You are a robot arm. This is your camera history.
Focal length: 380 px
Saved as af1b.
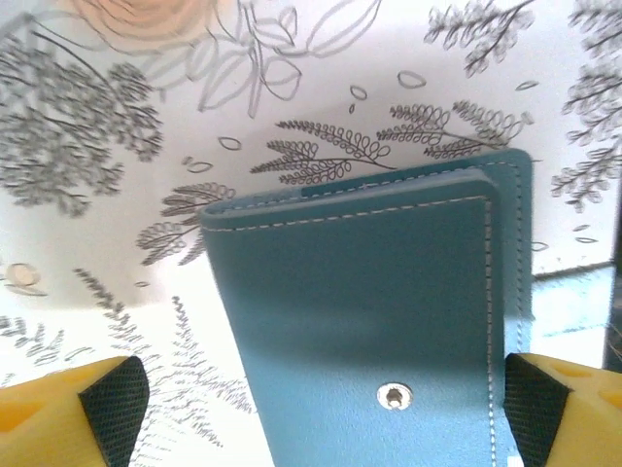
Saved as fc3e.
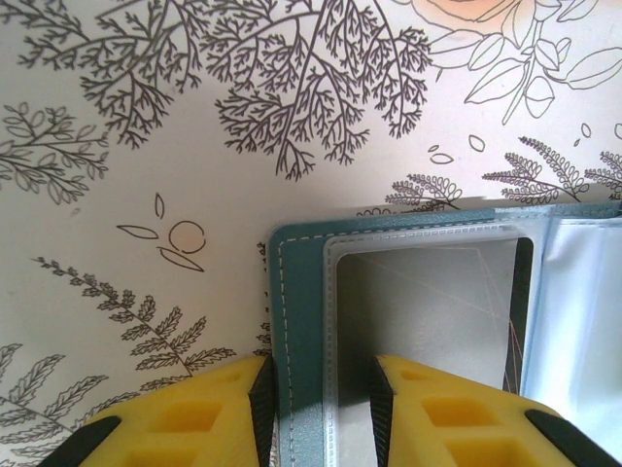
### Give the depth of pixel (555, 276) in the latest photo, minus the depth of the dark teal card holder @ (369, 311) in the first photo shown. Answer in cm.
2.0 centimeters.

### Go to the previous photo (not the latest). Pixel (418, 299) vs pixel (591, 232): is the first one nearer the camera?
Yes.

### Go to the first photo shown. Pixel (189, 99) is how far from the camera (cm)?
9.3 centimeters.

